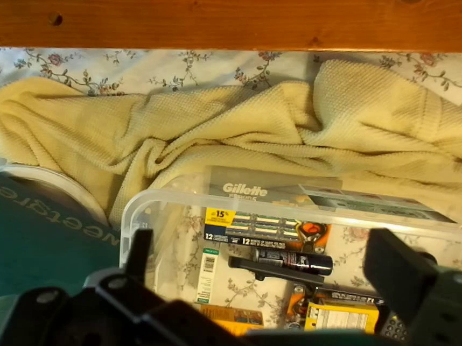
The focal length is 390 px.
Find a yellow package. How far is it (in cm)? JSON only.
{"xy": [332, 315], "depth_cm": 66.9}
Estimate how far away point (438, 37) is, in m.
0.476
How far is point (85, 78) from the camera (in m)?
0.602
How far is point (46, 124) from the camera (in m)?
0.608
